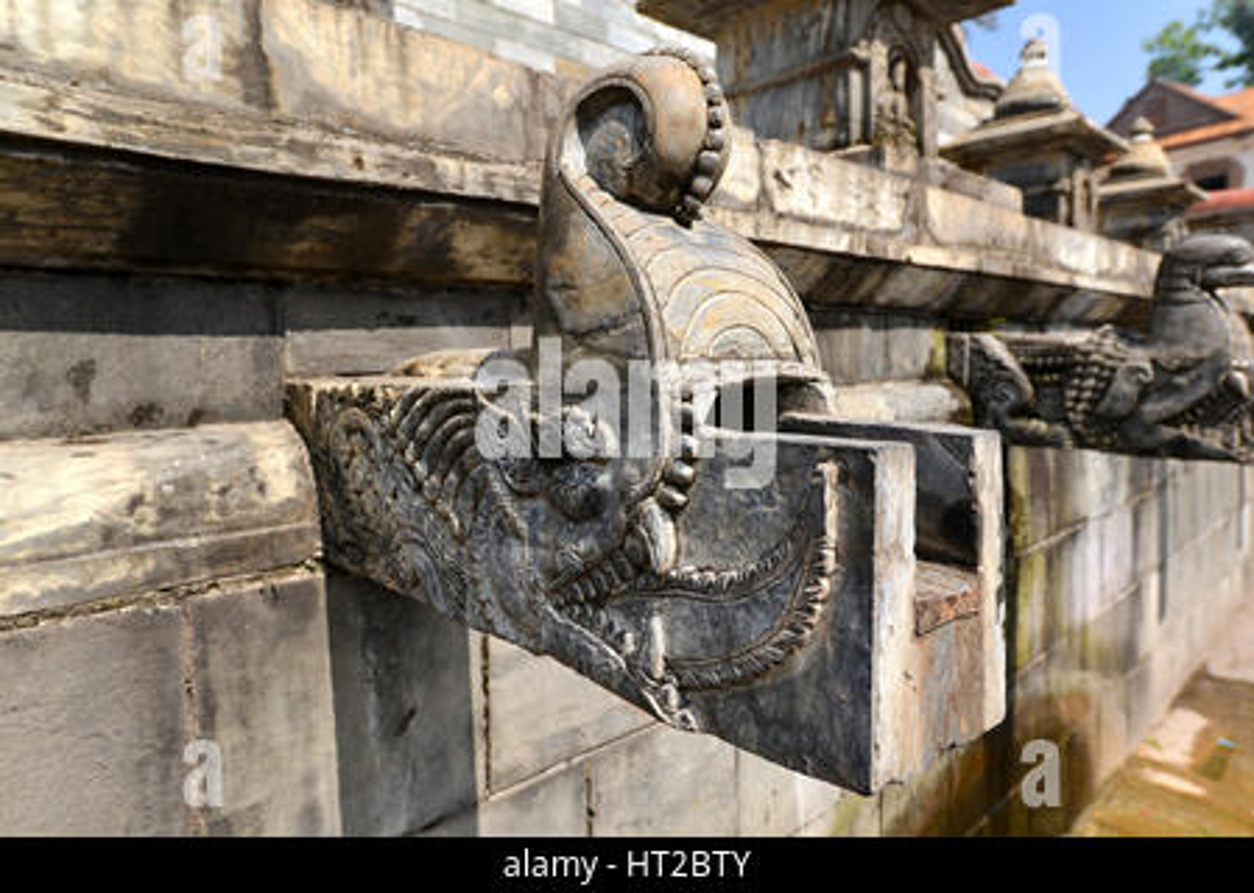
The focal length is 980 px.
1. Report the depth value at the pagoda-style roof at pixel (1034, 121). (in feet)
13.8
